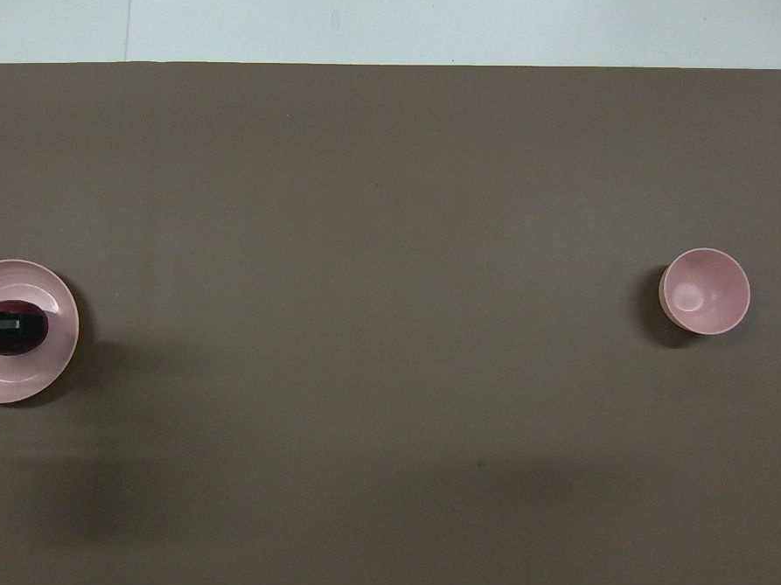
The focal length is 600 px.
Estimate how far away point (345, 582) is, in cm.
82.4
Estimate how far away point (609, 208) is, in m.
0.900
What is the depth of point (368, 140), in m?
0.919
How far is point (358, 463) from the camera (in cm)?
84.8
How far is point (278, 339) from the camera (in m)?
0.871
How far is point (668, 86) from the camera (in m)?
0.929
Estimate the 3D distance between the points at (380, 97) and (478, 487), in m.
0.600
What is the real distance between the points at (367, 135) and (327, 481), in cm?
51.6
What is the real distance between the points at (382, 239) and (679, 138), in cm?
48.6
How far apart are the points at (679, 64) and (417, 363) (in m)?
0.623
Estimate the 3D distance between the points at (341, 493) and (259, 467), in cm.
12.2
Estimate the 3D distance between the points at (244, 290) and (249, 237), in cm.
8.0
